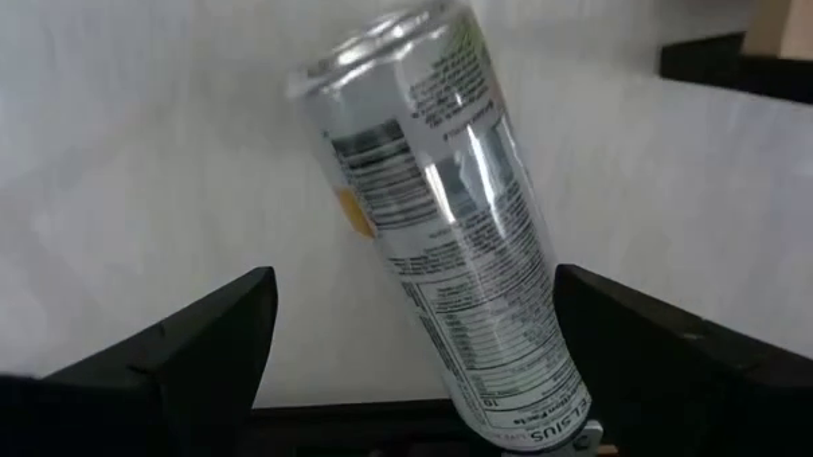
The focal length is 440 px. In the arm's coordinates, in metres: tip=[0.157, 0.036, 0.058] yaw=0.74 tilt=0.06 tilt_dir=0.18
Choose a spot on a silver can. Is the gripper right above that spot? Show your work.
Silver can: pixel (436, 229)
Going straight down, the gripper lands at: (412, 249)
Offset right in the picture ≈ 0.006 m
Offset up in the picture ≈ 0.007 m
Picture right, in the arm's axes = (cos(yaw), sin(yaw)) = (cos(0.74), sin(0.74)) = (0.738, 0.674)
Picture up, in the arm's axes = (-sin(yaw), cos(yaw)) = (-0.674, 0.738)
Move = offset right × picture right + offset up × picture up = 0.006 × (0.738, 0.674) + 0.007 × (-0.674, 0.738) = (0.000, 0.009) m
New position = tip + move = (0.157, 0.036) + (0.000, 0.009) = (0.157, 0.045) m
Length of the move = √(0.000² + 0.009²) = 0.009 m
Lined up (within 0.02 m)? 0.009 < 0.02, so yes
